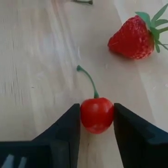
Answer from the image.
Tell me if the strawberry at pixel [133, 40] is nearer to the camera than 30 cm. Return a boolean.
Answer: True
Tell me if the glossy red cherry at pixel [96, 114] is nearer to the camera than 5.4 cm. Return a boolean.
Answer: False
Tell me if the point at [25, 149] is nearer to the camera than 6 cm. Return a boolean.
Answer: True
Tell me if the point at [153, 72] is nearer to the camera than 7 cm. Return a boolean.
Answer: False
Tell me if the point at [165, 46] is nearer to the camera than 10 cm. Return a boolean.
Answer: False
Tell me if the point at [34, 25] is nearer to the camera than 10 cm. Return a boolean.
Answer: False
